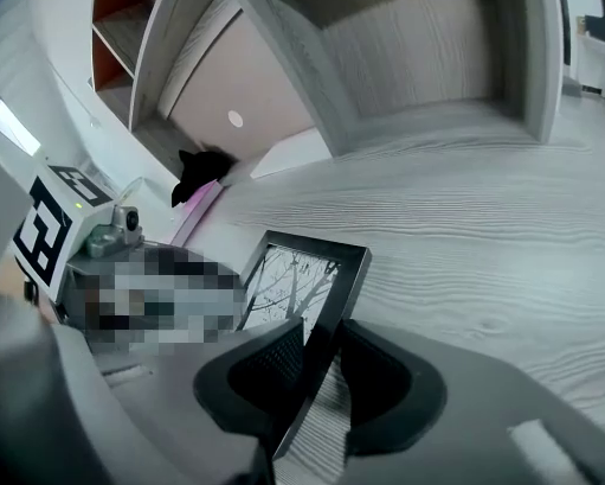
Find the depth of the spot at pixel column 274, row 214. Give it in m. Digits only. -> 0.234
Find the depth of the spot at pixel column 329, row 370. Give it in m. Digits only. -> 0.106
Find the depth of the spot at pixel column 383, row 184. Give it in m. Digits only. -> 0.157
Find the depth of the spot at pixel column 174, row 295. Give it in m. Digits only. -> 0.114
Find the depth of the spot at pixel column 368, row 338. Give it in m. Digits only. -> 0.079
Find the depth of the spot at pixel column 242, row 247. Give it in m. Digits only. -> 0.233
